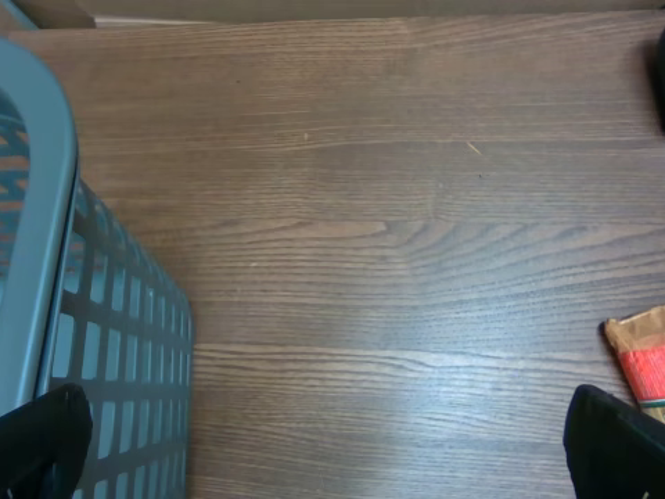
1. Tell me the distance between the camera and the point at [207, 218]. [millimeters] Number only.
459
2. Give the depth of the point at [266, 283] relative to the camera. [millimeters] Number only.
433
3. The point at [182, 45] — depth (millimeters)? Number only.
532
4. camera to the point at [290, 268] distance pls
[millimeters] Number only.
436
